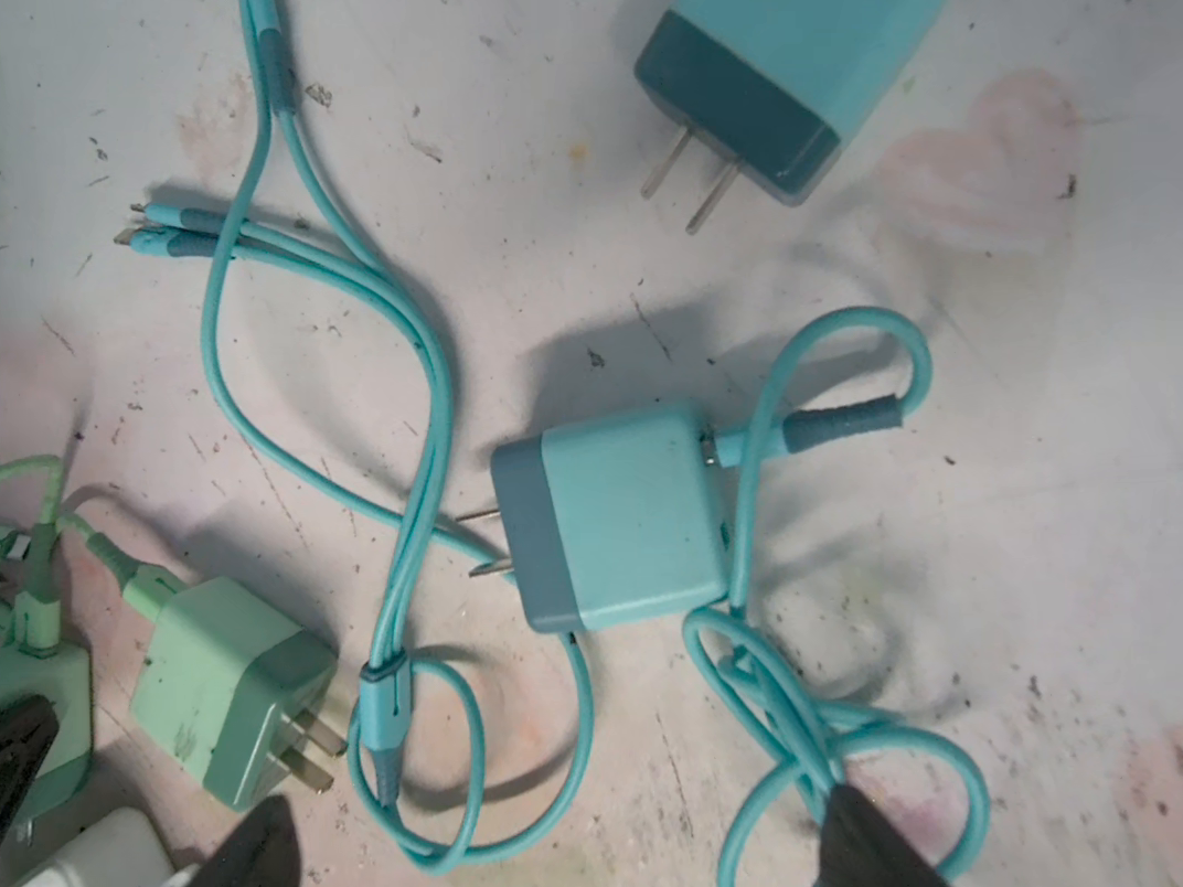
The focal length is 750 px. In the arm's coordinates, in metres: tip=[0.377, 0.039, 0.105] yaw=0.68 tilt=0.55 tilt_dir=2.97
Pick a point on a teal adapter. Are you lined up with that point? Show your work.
Teal adapter: pixel (617, 520)
Where the gripper would land: (669, 626)
Offset right in the picture ≈ -0.008 m
Offset up in the picture ≈ 0.023 m
Picture right, in the arm's axes = (cos(yaw), sin(yaw)) = (cos(0.68), sin(0.68)) = (0.778, 0.629)
Picture up, in the arm's axes = (-sin(yaw), cos(yaw)) = (-0.629, 0.778)
Move = offset right × picture right + offset up × picture up = -0.008 × (0.778, 0.629) + 0.023 × (-0.629, 0.778) = (-0.021, 0.013) m
Target = tip + move = (0.377, 0.039) + (-0.021, 0.013) = (0.356, 0.052) m
Length of the move = √((-0.021)² + 0.013²) = 0.025 m
Lined up (within 0.02 m)? 0.025 ≥ 0.02, so no
